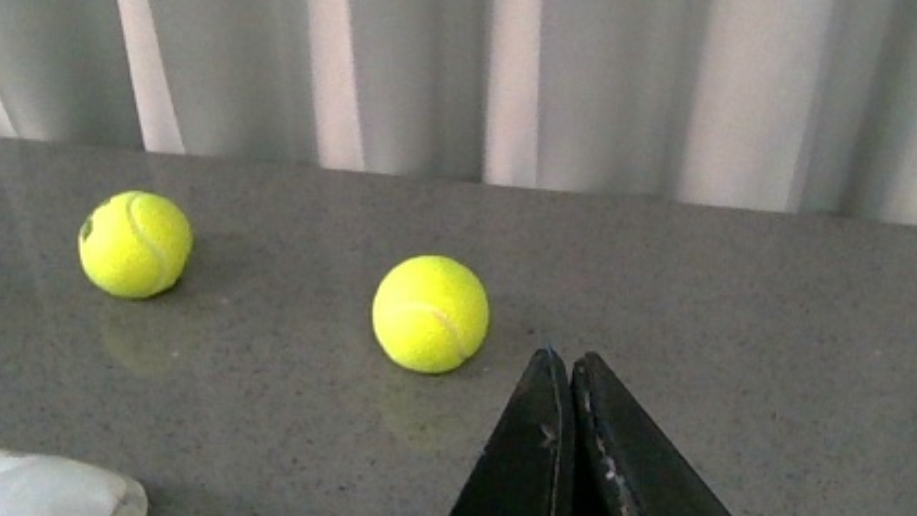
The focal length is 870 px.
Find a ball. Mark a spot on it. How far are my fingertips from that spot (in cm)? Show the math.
Where the fingertips would meet: at (545, 375), depth ≈ 10.0 cm
Ball: at (430, 313), depth ≈ 48.3 cm
Forward = object depth - fingertip depth = 48.3 - 10.0 = 38.3 cm
Right of the fingertips ≈ -3.4 cm
Down from the fingertips ≈ 5.1 cm
Distance = √(forward² + right² + down²) = √(38.3² + (-3.4)² + 5.1²) = 38.8 cm
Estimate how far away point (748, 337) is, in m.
0.548
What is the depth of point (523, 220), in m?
0.662
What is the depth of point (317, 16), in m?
0.651
